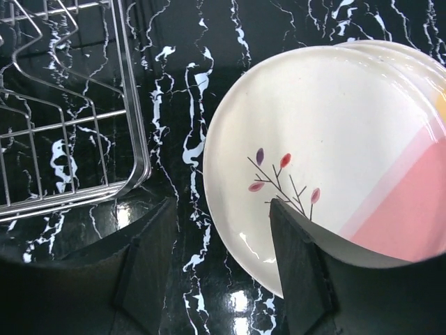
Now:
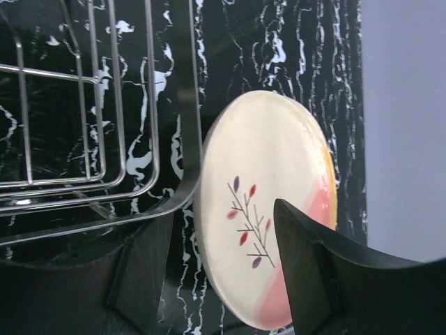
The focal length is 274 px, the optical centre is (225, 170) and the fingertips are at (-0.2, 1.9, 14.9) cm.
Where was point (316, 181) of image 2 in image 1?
[421, 135]
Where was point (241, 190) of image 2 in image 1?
[267, 161]
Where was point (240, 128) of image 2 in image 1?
[259, 98]
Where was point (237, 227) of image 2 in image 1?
[265, 198]
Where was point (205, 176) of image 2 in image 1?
[215, 155]
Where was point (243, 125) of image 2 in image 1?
[263, 94]
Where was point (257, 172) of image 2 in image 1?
[291, 139]
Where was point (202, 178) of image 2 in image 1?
[212, 157]
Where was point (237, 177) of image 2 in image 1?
[260, 149]
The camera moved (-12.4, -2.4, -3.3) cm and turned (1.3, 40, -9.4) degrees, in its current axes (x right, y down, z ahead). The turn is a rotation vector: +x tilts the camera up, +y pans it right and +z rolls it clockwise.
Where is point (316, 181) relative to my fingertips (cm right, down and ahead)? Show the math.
In image 1: (421, 135)
Lens distortion: small
Without the rotation = (421, 135) rotated by (-1.3, -40, 9.4) degrees = (206, 160)
Shift in x = 206 − 316 = -110 px
Pixels from centre = 206 − 225 = -19 px
Depth = (focal length × move right − pixels from centre × move ahead) / shift = (274 × (-12.4) − (-19) × (-3.3)) / (-110) = (-3397.6 − 62.7) / (-110) = -3460.3 / (-110) = 31.5 cm
Right of the camera = (x − centre x) × depth / focal length = (316 − 225) × 31.5 / 274 = 10.5 cm
Down from the camera = (y − centre y) × depth / focal length = (181 − 170) × 31.5 / 274 = 1.3 cm
From the fingertips = (right, down, depth) − fingertips = (10.5, 1.3, 31.5) − (-0.2, 1.9, 14.9) = (10.7, -0.6, 16.6) cm
If I closed now, would that point be between the fingertips? no
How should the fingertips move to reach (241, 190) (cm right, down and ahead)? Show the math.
In image 1: (267, 161)
Lens distortion: small
Without the rotation = (267, 161) rotated by (-1.3, -40, 9.4) degrees = (60, 157)
Shift in x = 60 − 241 = -181 px
Pixels from centre = 60 − 225 = -165 px
Depth = (focal length × move right − pixels from centre × move ahead) / shift = (274 × (-12.4) − (-165) × (-3.3)) / (-181) = (-3397.6 − 544.5) / (-181) = -3942.1 / (-181) = 21.8 cm
Right of the camera = (x − centre x) × depth / focal length = (241 − 225) × 21.8 / 274 = 1.3 cm
Down from the camera = (y − centre y) × depth / focal length = (190 − 170) × 21.8 / 274 = 1.6 cm
From the fingertips = (right, down, depth) − fingertips = (1.3, 1.6, 21.8) − (-0.2, 1.9, 14.9) = (1.5, -0.3, 6.9) cm
If I closed now, would that point be between the fingertips? no
